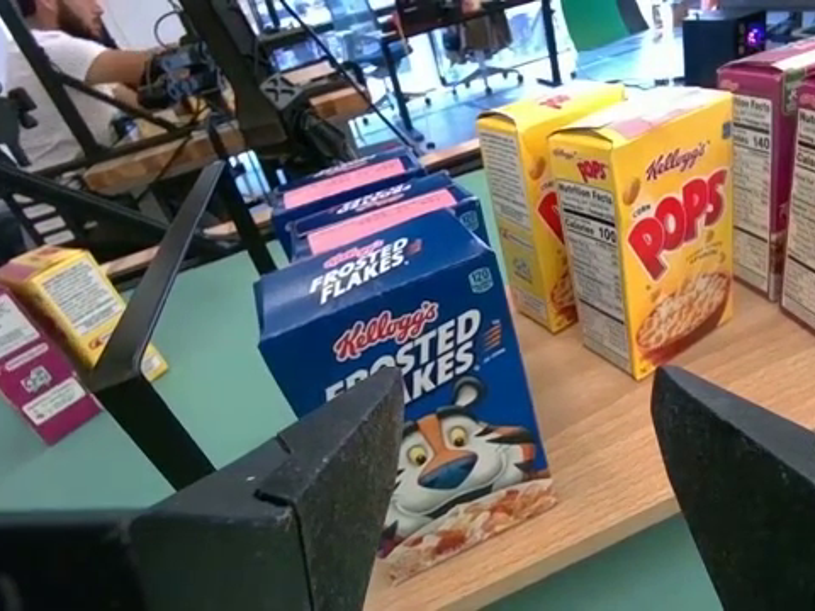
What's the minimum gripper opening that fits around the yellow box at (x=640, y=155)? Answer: About 8.0 centimeters.
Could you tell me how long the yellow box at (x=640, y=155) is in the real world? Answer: About 13.0 centimeters.
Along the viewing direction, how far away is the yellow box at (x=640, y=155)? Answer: About 21.3 centimeters.
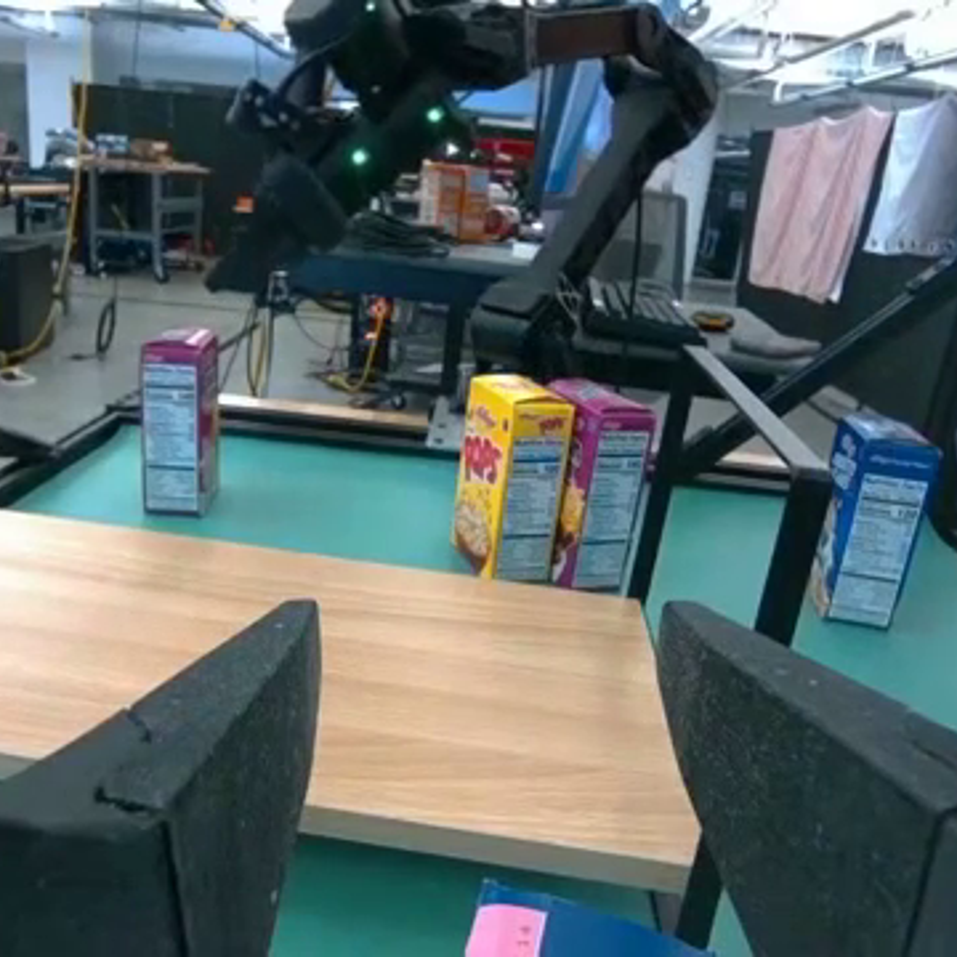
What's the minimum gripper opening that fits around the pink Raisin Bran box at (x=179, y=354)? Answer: About 4.9 centimeters.
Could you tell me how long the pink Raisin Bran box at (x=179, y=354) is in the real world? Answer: About 12.3 centimeters.
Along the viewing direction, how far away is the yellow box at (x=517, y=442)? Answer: About 50.0 centimeters.
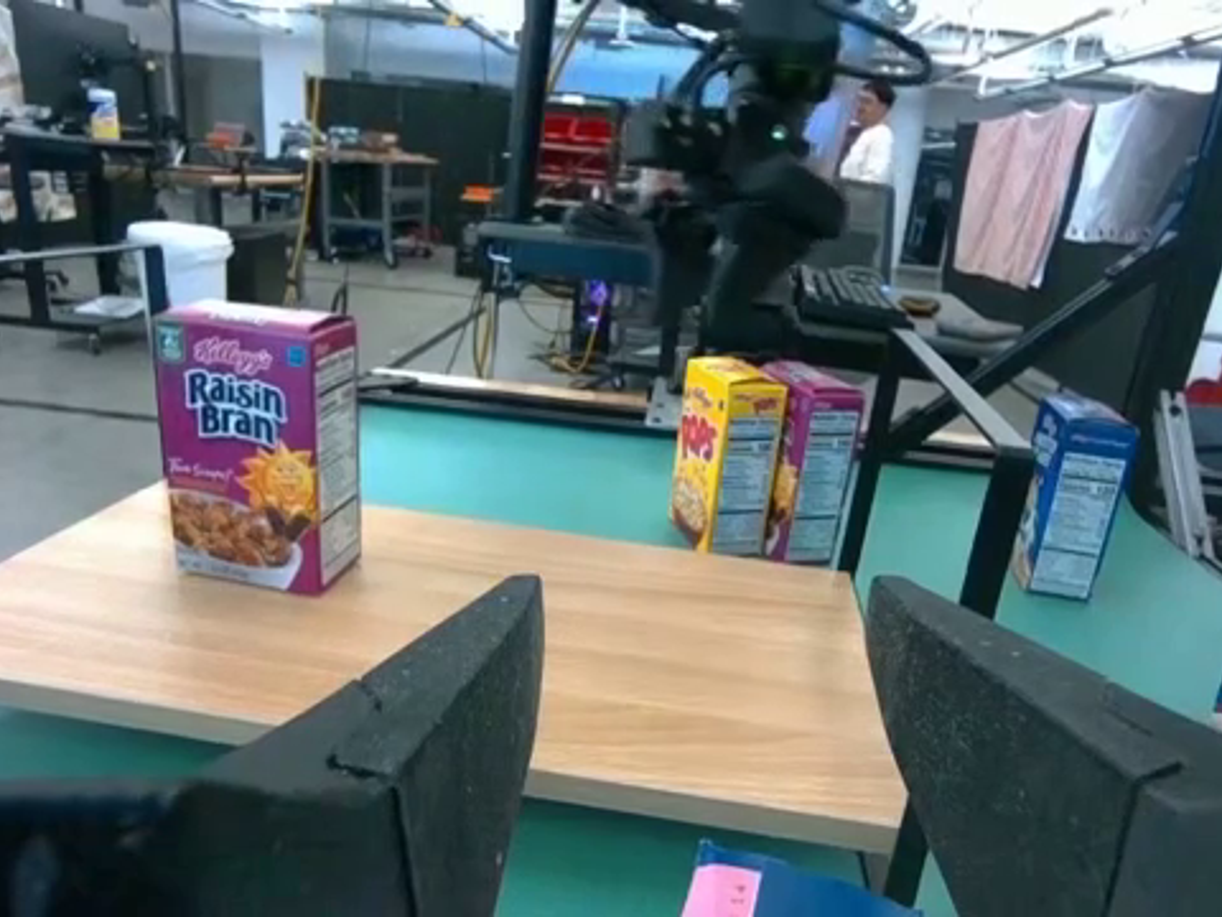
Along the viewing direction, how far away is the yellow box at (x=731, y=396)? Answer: About 49.5 centimeters.
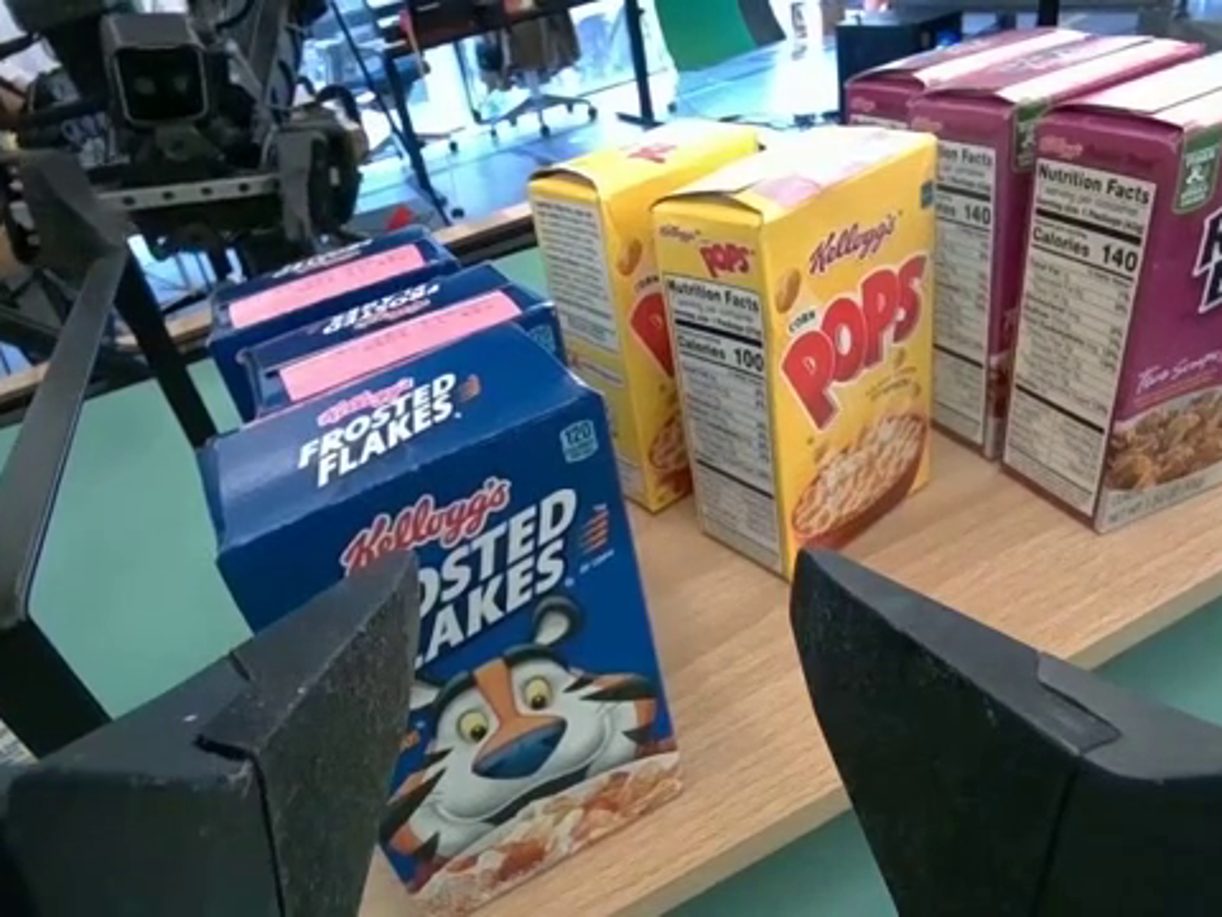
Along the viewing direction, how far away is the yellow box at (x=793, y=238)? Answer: About 20.6 centimeters.
